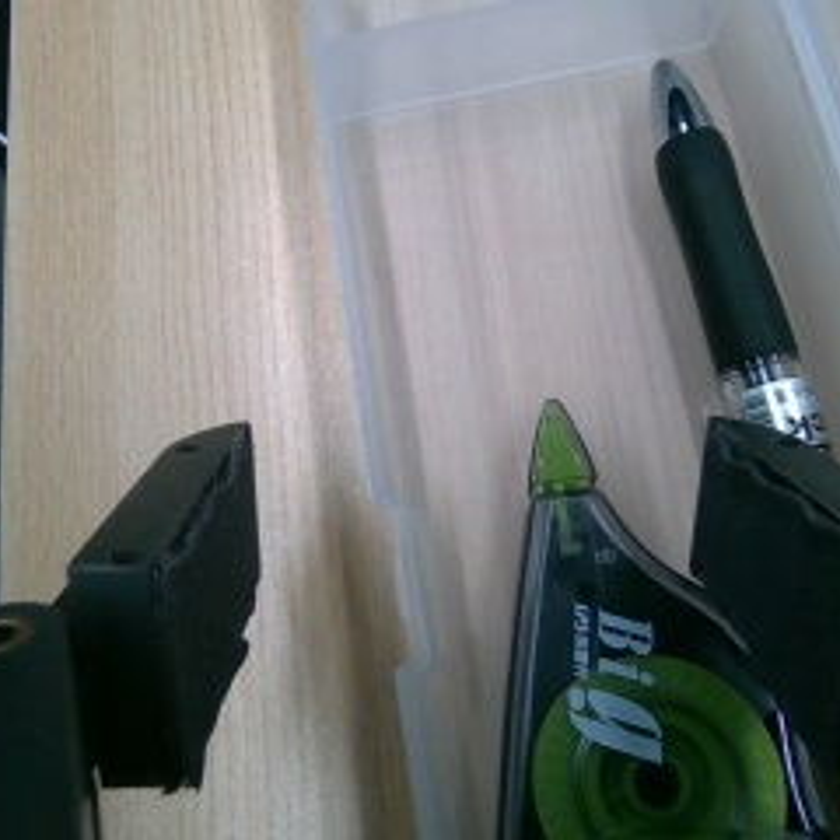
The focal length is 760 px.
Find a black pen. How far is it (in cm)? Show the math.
Position in the image: (743, 323)
Edges: (692, 272), (758, 249)
Size in the image = sqrt((758 - 692)^2 + (272 - 249)^2) = 70 px
Physical size: about 1.0 cm
Depth = focal length * physical size / size in the image = 760 * 1.0 / 70 = 10.9 cm
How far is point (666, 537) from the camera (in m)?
0.11
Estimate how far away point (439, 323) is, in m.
0.13
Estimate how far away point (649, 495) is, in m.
0.12
